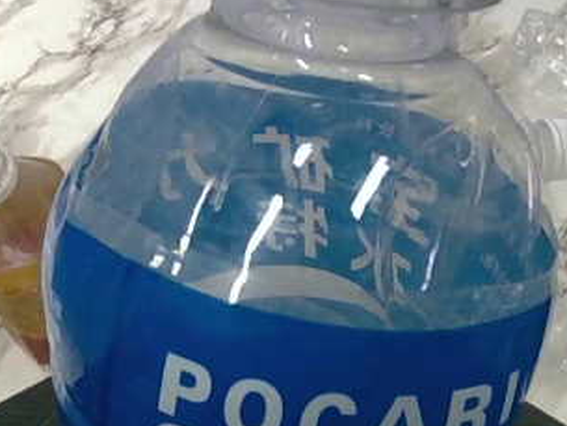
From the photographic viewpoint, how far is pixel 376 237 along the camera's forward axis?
0.211 feet

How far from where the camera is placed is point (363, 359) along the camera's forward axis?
61 millimetres

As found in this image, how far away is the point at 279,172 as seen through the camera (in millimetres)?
65

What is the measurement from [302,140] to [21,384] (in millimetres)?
424

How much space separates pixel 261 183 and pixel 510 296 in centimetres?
2.6

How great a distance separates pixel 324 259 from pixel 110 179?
0.023 metres

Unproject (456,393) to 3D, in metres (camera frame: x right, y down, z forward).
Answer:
(0.016, 0.016, 0.065)

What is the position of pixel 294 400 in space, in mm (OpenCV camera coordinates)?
(1, 16, 62)

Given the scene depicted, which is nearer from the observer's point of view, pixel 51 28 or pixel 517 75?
pixel 517 75

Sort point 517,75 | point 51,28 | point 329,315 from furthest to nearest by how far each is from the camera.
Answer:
point 51,28 → point 517,75 → point 329,315

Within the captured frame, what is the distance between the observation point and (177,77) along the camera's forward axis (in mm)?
74

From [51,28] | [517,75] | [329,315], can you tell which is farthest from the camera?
[51,28]

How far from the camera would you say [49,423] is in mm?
92

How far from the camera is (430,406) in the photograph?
64 mm

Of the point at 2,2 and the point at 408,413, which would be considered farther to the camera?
the point at 2,2

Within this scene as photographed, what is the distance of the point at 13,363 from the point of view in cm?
45.1

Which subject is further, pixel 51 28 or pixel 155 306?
pixel 51 28

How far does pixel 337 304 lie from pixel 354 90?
0.84 inches

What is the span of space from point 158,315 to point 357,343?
1.7cm

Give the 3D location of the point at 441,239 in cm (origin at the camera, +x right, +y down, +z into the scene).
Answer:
(1.5, 0.2, 6.7)

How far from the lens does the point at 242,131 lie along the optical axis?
67mm

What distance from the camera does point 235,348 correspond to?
6.1 cm
